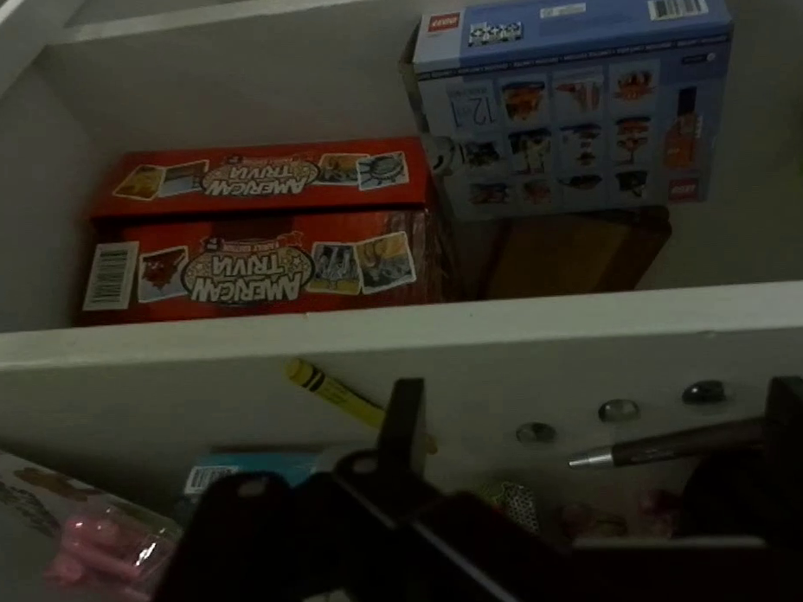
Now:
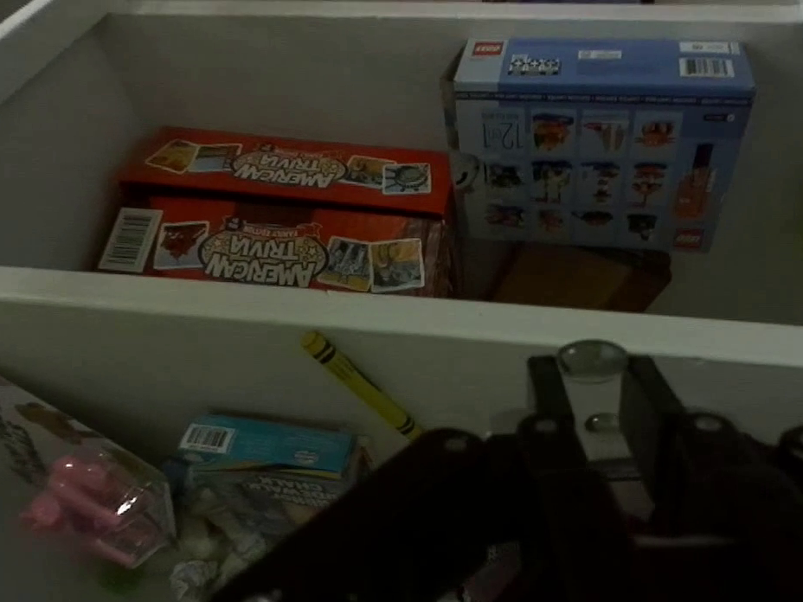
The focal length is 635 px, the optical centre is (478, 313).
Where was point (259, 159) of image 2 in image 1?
[228, 173]
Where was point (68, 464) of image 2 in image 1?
[78, 523]
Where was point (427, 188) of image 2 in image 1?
[404, 178]
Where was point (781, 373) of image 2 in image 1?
[801, 334]
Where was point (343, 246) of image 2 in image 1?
[328, 250]
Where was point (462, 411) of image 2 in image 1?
[468, 415]
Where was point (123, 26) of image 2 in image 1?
[64, 56]
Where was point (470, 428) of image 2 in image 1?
[480, 431]
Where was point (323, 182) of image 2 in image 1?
[296, 187]
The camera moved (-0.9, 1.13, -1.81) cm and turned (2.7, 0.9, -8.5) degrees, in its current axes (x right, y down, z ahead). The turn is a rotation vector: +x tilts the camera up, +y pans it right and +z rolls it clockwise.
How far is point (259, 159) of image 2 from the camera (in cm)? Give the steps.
Same point in image 1: (228, 173)
Lens distortion: small
Without the rotation = (228, 173) rotated by (-2.7, -0.9, 8.5) degrees = (240, 167)
Shift in x = 240 - 259 = -19 px
Pixels from centre = 240 - 478 = -238 px
Depth = (focal length · move right - pixels from centre · move ahead) / shift = (635 · (-0.9) - (-238) · (-1.81)) / (-19) = (-571.5 - 430.78) / (-19) = -1002.28 / (-19) = 52.8 cm
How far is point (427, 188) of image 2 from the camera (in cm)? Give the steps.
Same point in image 1: (404, 178)
Lens distortion: small
Without the rotation = (404, 178) rotated by (-2.7, -0.9, 8.5) degrees = (413, 199)
Shift in x = 413 - 427 = -14 px
Pixels from centre = 413 - 478 = -65 px
Depth = (focal length · move right - pixels from centre · move ahead) / shift = (635 · (-0.9) - (-65) · (-1.81)) / (-14) = (-571.5 - 117.65) / (-14) = -689.15 / (-14) = 49.2 cm
